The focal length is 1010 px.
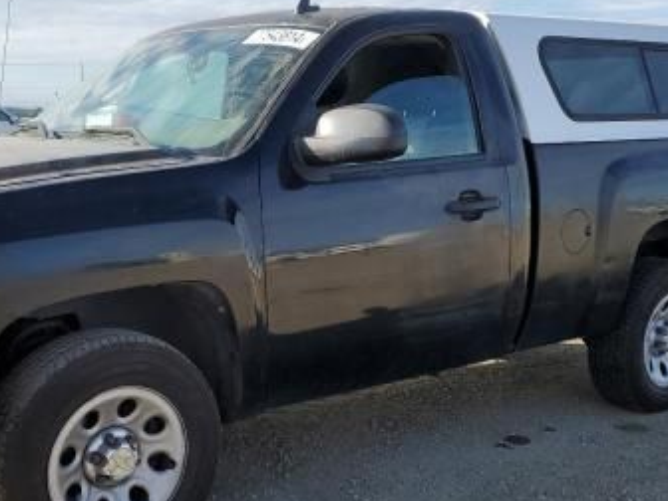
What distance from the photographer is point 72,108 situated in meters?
4.62

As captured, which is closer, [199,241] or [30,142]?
[199,241]

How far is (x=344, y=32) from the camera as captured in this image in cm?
409

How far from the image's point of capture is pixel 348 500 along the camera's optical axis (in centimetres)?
408

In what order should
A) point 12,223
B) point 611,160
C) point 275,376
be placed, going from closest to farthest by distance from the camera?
1. point 12,223
2. point 275,376
3. point 611,160

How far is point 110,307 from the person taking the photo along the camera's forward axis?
345 cm

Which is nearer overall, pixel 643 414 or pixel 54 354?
pixel 54 354

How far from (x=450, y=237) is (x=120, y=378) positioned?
160 centimetres

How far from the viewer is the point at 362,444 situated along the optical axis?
4734 mm

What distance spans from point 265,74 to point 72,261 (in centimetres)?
125

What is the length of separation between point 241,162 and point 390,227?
2.31 ft

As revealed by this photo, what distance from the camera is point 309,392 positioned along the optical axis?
395cm

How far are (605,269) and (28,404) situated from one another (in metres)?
3.00

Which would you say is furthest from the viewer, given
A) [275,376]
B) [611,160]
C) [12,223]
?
[611,160]

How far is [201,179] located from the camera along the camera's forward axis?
349 cm

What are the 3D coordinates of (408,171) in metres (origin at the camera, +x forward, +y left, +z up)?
(4.11, -0.29, 0.31)

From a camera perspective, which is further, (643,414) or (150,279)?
(643,414)

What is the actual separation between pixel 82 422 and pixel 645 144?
3248 millimetres

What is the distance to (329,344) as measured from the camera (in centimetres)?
390

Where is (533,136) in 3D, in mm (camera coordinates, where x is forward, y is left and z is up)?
(4610, -878, 503)

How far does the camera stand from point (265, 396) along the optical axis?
381 centimetres

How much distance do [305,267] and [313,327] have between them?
0.24m

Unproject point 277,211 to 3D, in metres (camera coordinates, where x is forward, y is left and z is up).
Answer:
(3.67, 0.21, 0.14)
